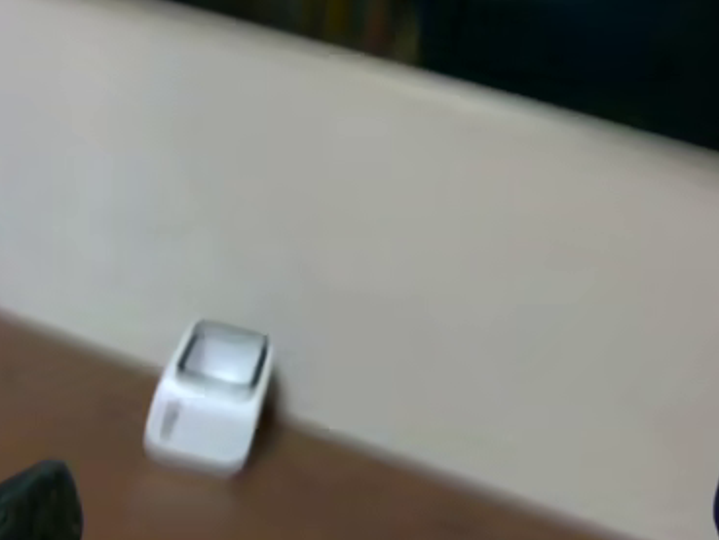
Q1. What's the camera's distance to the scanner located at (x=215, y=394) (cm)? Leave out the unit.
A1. 53.8

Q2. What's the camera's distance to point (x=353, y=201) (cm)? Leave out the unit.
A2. 61.9

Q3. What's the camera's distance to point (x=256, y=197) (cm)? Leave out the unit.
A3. 64.2

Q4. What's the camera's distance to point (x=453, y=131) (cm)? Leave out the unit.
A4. 58.7

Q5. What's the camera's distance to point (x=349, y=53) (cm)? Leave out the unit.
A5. 62.3

